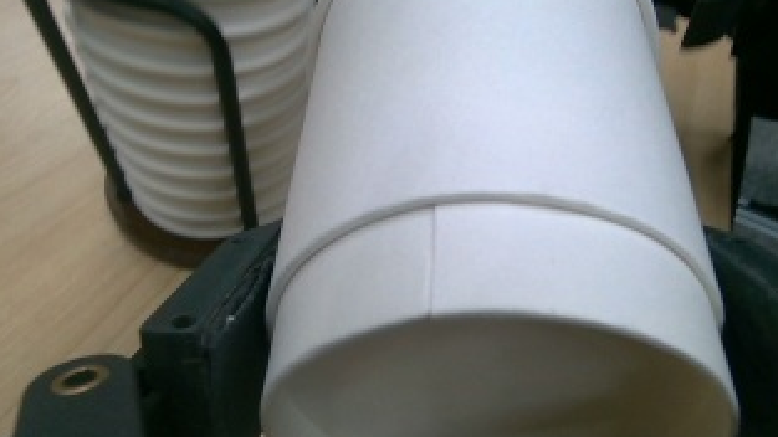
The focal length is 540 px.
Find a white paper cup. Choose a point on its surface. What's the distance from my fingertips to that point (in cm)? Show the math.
Where the fingertips would meet: at (469, 261), depth ≈ 11.4 cm
White paper cup: at (538, 408), depth ≈ 7.5 cm
Ahead = object depth - fingertip depth = 7.5 - 11.4 = -3.9 cm
Right of the fingertips ≈ 0.6 cm
Down from the fingertips ≈ 1.8 cm
Straight-line distance = √(ahead² + right² + down²) = √((-3.9)² + 0.6² + 1.8²) = 4.3 cm
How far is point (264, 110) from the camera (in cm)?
20.3
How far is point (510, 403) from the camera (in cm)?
7.4
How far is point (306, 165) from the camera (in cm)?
7.8
